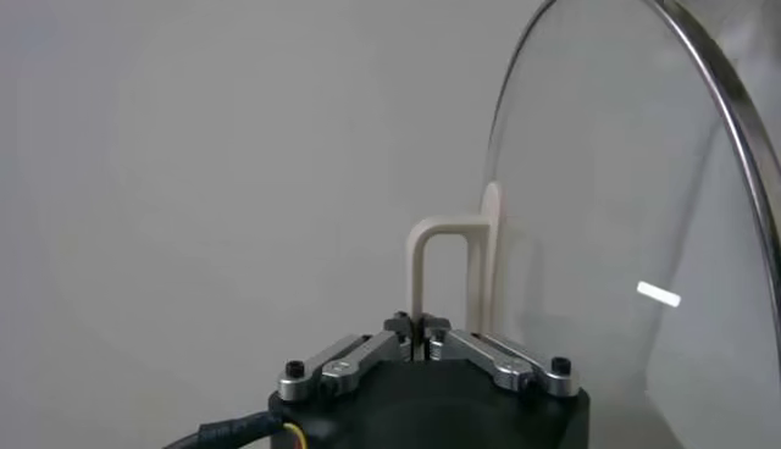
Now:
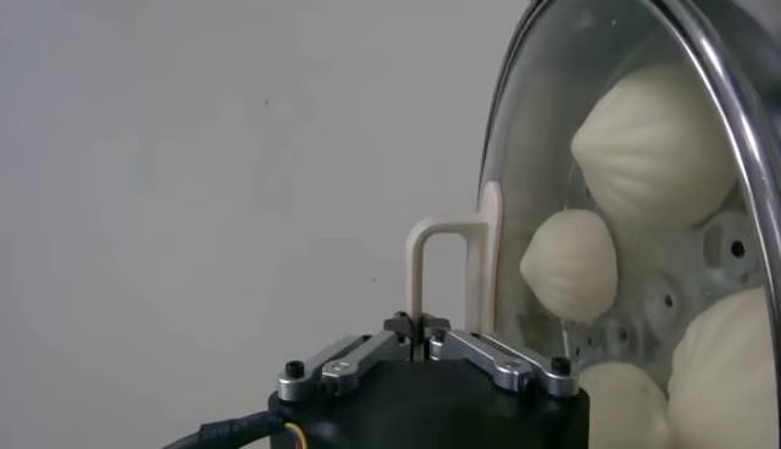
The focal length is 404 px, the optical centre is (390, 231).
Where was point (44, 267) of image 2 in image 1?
out of view
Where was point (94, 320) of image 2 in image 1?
[172, 32]
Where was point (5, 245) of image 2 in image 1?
out of view
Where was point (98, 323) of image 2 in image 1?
[175, 36]
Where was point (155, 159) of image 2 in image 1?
out of view
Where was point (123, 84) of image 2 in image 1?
out of view
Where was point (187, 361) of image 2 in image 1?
[256, 84]
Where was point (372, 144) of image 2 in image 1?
out of view
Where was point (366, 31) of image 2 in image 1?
out of view
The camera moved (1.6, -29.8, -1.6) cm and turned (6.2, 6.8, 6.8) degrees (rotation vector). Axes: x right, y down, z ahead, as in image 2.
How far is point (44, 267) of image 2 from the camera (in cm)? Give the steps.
In image 1: out of view, so can't triangulate
Depth ~ 54.3 cm
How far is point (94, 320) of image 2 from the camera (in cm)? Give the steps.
In image 1: (172, 32)
Lens distortion: small
With the camera's turn undone = (172, 32) rotated by (-6.2, -6.8, -6.8) degrees = (96, 101)
Disparity in y = 101 - 320 = -219 px
Pixels from centre = 101 - 231 = -130 px
Depth = (focal length * move down - pixels from centre * move ahead) / disparity = (404 * (-29.8) - (-130) * (-1.6)) / (-219) = (-12039.2 - 208) / (-219) = -12247.2 / (-219) = 55.9 cm
